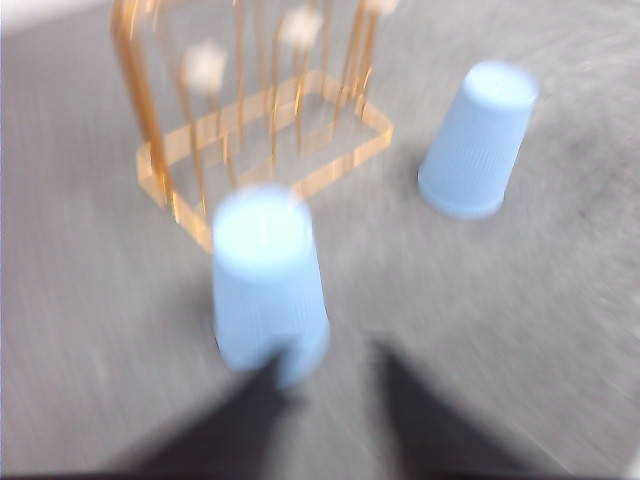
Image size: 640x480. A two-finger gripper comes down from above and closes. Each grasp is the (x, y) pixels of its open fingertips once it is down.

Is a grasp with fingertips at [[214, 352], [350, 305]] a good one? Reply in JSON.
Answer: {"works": false, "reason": "misses"}

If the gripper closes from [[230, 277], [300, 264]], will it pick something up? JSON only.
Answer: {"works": false, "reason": "too_narrow"}

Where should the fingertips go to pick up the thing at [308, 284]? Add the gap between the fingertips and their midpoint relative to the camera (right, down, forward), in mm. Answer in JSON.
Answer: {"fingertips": [[197, 281], [331, 261]], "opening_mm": 80, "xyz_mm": [-40, 19, 273]}

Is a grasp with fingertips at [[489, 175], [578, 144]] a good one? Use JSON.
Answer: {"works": false, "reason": "misses"}

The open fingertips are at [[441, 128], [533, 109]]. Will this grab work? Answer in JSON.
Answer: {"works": true}

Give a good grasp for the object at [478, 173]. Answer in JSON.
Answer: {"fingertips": [[437, 106], [539, 134]]}

